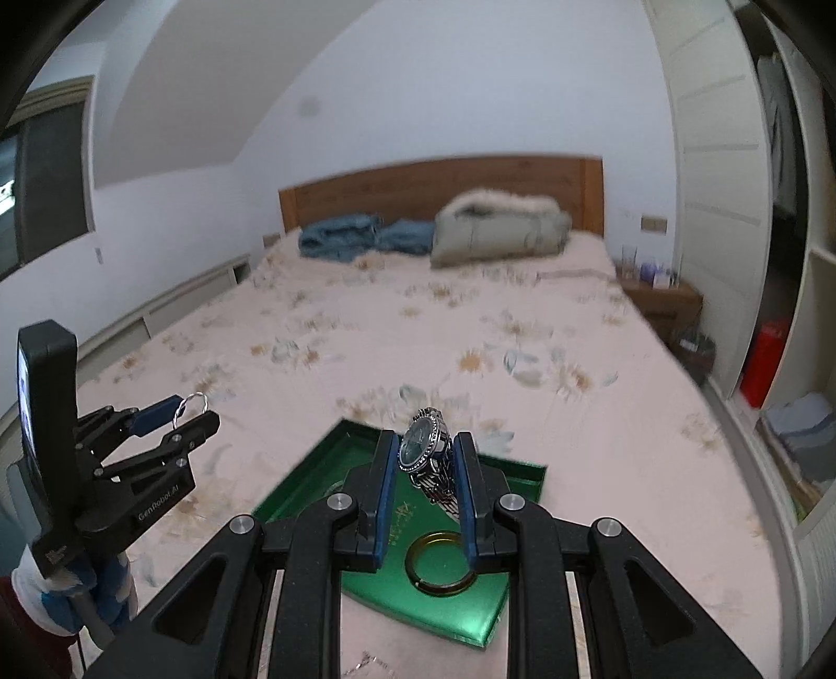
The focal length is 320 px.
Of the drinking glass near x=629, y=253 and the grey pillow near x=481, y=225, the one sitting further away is the drinking glass.
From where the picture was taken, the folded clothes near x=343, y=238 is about 141.3 cm away.
